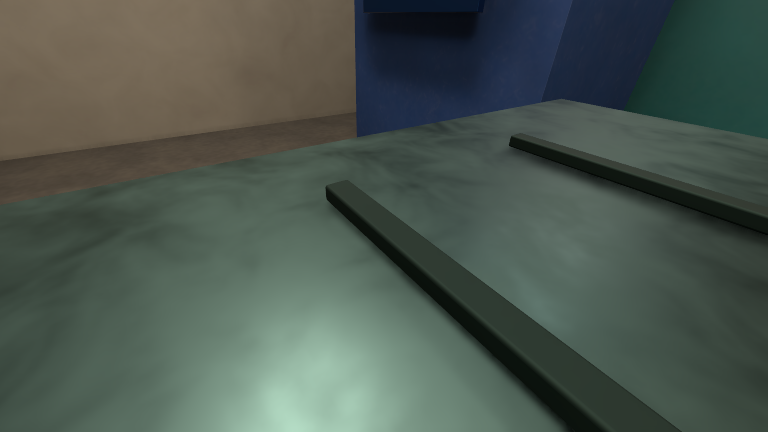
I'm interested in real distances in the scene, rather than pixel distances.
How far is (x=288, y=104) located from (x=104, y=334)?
3.317m

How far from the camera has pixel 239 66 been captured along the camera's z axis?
266.0 centimetres

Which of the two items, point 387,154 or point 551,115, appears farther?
point 551,115

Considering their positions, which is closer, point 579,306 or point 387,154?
point 579,306

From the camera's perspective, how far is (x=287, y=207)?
195 mm

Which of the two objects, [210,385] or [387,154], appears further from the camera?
[387,154]

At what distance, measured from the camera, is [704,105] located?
1.484 meters

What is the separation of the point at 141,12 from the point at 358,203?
304.5cm

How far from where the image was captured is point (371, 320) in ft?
0.404

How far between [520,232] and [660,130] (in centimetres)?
36.9

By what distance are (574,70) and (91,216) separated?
1289 millimetres

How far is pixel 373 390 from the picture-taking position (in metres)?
0.100

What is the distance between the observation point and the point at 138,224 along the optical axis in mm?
174

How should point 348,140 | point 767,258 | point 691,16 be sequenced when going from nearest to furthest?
1. point 767,258
2. point 348,140
3. point 691,16

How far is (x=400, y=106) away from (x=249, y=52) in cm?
192.9

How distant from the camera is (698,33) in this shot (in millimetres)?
1430

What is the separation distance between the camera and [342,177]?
0.775 ft

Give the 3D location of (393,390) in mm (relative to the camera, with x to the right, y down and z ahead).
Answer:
(3, 60, 100)

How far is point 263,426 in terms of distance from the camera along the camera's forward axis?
9.0 cm

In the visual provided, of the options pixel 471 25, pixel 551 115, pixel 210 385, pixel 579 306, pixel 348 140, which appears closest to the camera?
pixel 210 385

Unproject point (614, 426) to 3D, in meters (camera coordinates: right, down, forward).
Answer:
(0.063, 0.058, 0.080)

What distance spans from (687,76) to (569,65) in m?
1.093

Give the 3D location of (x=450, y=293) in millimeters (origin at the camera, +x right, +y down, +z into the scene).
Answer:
(27, 32, 119)
